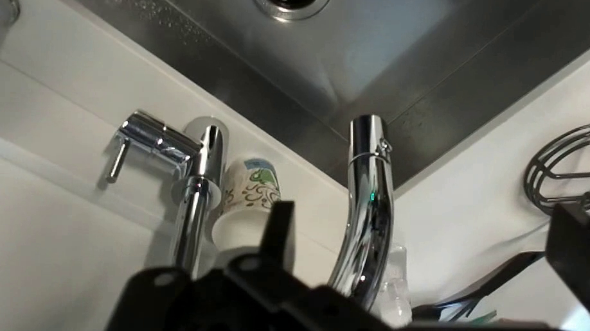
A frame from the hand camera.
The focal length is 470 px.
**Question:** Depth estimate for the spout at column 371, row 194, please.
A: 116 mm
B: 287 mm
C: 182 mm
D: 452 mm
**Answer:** B: 287 mm

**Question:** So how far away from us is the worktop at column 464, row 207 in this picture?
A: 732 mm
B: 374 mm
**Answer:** A: 732 mm

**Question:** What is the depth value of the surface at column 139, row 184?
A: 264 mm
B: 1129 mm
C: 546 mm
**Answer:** C: 546 mm

